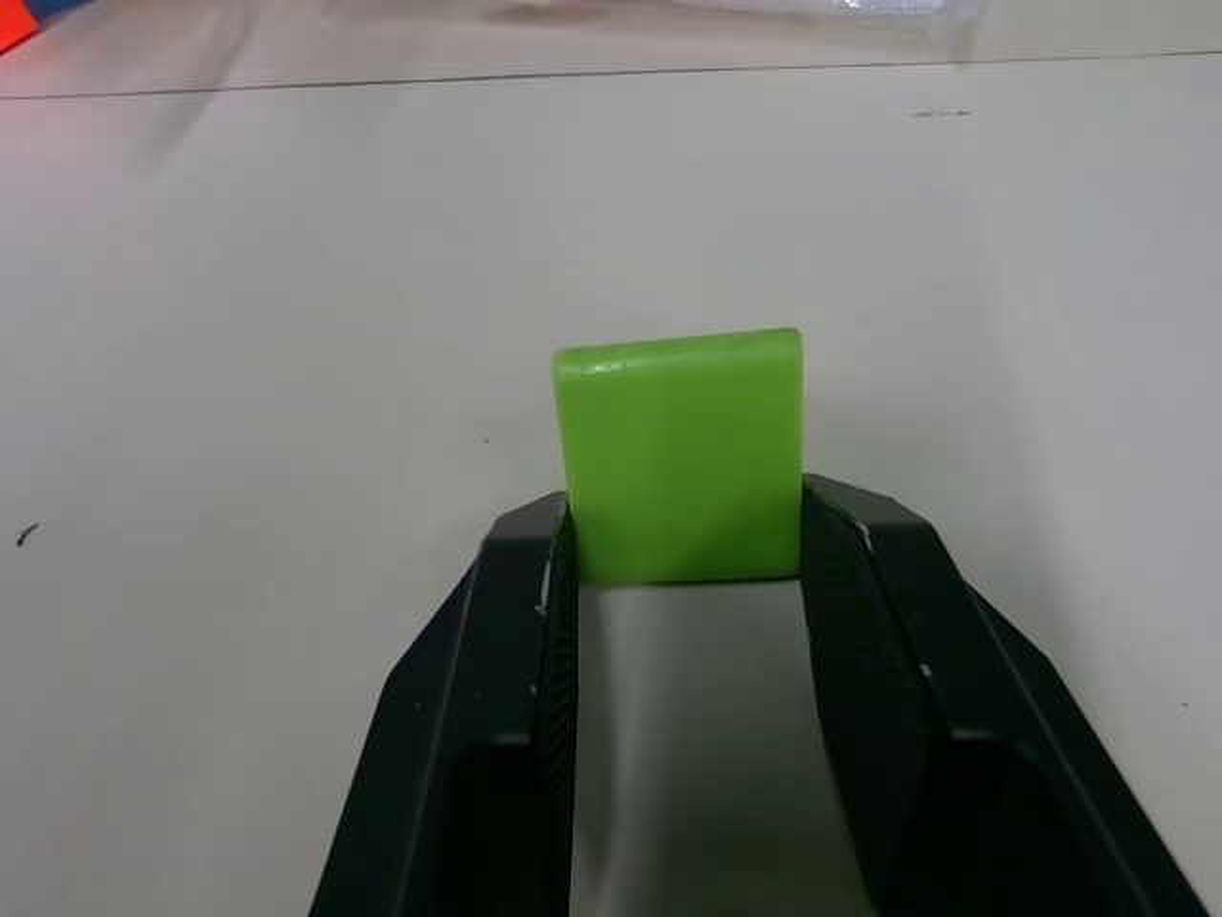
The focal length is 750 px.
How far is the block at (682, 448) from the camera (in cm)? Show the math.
Physical size ≈ 3.1 cm
Edge pixels: (677, 338), (689, 582)
Size in the image = √((689 − 677)² + (582 − 338)²) = 244 px
Depth = focal length × physical size / size in the image = 750 × 3.1 / 244 = 9.5 cm
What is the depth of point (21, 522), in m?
0.120
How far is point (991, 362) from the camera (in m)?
0.117
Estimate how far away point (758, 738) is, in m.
0.084
